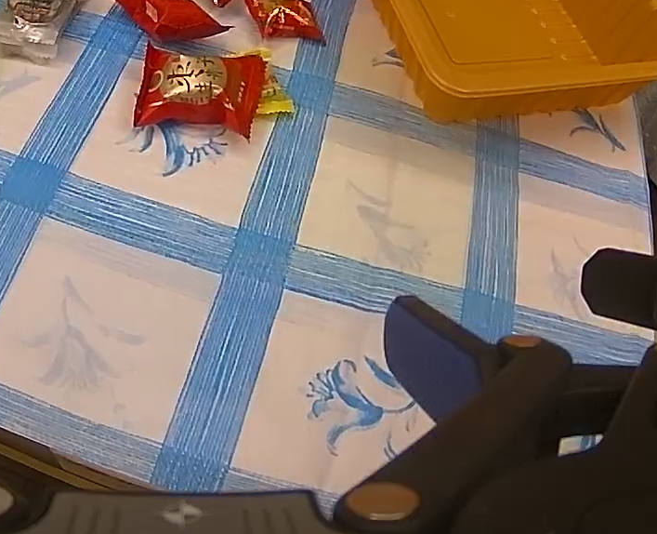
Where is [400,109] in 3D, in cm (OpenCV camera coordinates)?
(4.4, -9.0, 39.7)

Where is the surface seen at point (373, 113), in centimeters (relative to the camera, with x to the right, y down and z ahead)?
(2.7, -8.6, 39.2)

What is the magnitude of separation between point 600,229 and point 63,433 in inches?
12.03

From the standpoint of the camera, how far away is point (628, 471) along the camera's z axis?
0.07 m

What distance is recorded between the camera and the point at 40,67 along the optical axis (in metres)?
0.35

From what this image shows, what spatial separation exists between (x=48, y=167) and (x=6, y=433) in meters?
0.14

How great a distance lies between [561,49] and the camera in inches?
18.13

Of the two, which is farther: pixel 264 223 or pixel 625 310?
pixel 264 223

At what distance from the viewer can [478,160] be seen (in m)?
0.39

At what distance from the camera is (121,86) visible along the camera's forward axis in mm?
359

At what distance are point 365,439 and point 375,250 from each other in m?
0.10

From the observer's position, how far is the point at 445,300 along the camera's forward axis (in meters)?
0.34

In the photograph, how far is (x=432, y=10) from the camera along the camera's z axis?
1.464 ft

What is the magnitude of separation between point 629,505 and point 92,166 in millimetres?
315

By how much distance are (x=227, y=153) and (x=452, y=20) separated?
0.648 ft

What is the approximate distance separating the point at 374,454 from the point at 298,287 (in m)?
0.09

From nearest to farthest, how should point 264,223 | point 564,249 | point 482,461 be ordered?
point 482,461 < point 264,223 < point 564,249

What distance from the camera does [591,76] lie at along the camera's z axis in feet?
1.17

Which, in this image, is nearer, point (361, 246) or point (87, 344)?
point (87, 344)

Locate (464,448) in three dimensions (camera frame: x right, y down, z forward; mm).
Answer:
(16, 21, 78)

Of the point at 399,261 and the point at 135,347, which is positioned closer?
the point at 135,347

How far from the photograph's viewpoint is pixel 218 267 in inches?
12.72

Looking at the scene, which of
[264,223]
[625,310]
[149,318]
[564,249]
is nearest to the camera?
[625,310]
